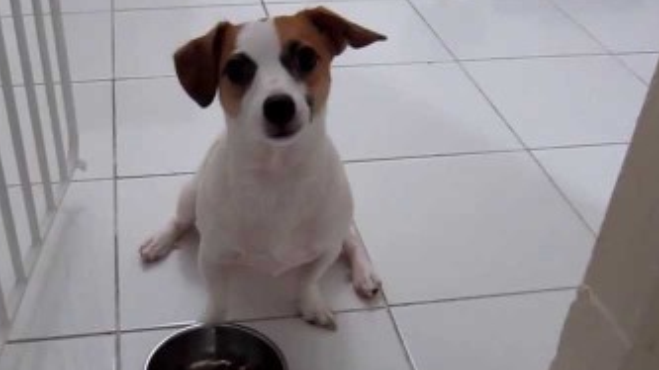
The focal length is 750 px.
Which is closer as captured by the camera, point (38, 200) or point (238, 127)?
point (238, 127)

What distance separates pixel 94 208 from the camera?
1.44 meters

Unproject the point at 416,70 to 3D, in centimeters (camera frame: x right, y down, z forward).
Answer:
(22, -30, 201)

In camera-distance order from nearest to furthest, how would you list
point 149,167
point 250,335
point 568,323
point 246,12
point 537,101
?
1. point 568,323
2. point 250,335
3. point 149,167
4. point 537,101
5. point 246,12

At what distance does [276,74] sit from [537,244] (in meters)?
0.68

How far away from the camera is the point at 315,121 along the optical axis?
3.45ft

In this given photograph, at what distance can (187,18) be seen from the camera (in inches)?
87.5

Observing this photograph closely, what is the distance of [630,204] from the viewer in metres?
0.76

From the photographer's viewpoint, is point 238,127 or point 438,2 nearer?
point 238,127

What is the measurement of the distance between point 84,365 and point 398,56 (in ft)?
4.18

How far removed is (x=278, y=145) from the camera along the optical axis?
1019mm

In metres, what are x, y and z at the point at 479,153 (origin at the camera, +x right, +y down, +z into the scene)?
(0.32, -0.07, 1.68)

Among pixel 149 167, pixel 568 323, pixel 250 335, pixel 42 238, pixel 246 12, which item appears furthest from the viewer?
pixel 246 12

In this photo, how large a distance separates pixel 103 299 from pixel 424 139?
2.68ft

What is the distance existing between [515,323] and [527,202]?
353 millimetres

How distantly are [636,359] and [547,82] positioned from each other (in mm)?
1301

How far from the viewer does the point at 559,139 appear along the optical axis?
1751 millimetres

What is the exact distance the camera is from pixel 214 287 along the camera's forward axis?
3.86 feet

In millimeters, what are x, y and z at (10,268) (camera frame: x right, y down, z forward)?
(-561, 145, 1272)

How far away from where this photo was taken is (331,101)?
6.03 ft

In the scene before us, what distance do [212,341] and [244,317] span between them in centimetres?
12

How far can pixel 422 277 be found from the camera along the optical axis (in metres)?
1.34
